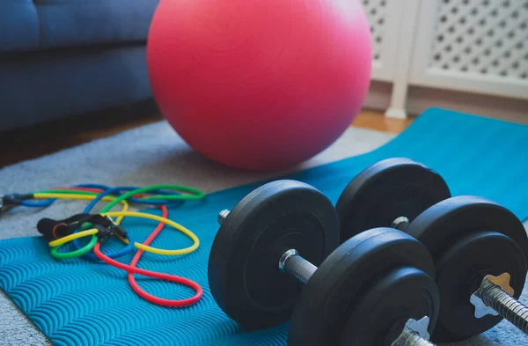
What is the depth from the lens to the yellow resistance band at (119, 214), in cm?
110.2
